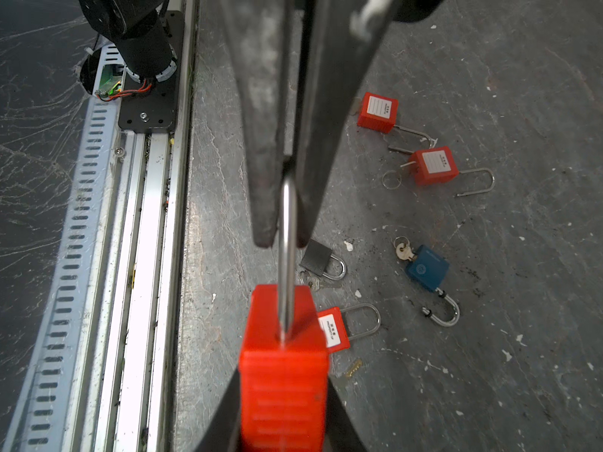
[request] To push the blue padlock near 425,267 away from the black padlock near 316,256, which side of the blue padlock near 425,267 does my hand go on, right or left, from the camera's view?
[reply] Left.
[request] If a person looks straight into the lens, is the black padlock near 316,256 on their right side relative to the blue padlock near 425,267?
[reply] Yes.
